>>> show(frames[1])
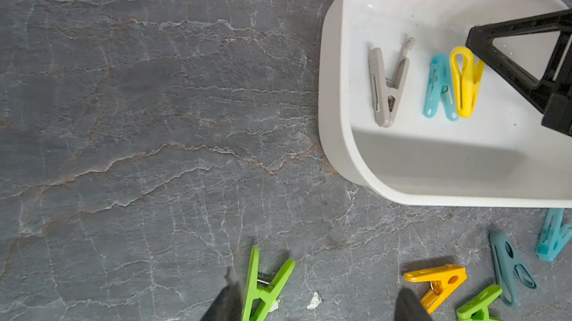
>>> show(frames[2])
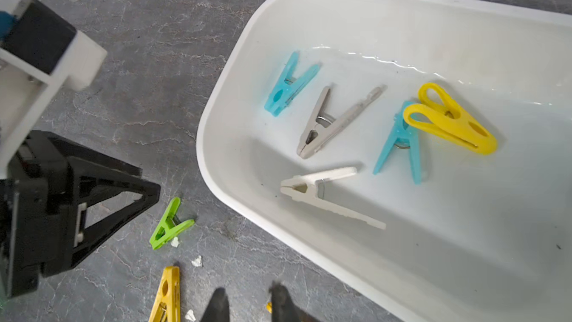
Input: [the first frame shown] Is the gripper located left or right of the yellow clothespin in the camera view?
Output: left
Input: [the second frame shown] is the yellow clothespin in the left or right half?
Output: right
